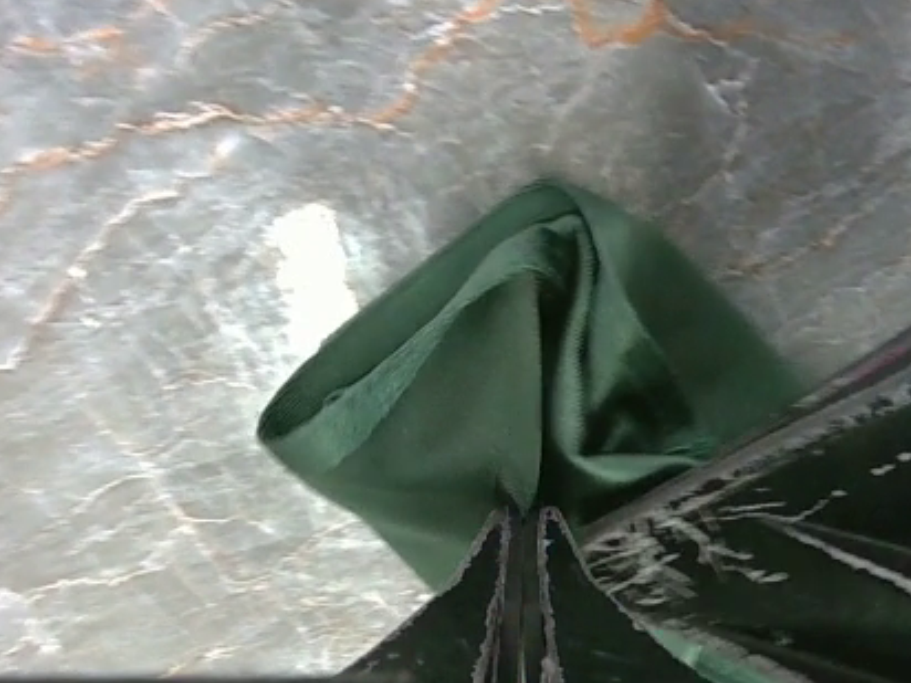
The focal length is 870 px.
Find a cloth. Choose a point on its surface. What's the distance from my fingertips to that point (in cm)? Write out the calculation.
Where the fingertips would meet: at (525, 529), depth ≈ 14.9 cm
Cloth: at (558, 363), depth ≈ 13.7 cm
Forward = object depth − fingertip depth = 13.7 − 14.9 = -1.2 cm
Right of the fingertips ≈ 0.5 cm
Down from the fingertips ≈ -2.8 cm
Total distance = √(forward² + right² + down²) = √((-1.2)² + 0.5² + (-2.8)²) = 3.1 cm
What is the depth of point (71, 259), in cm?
16.6
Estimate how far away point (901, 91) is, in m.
0.163
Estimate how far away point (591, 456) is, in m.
0.142
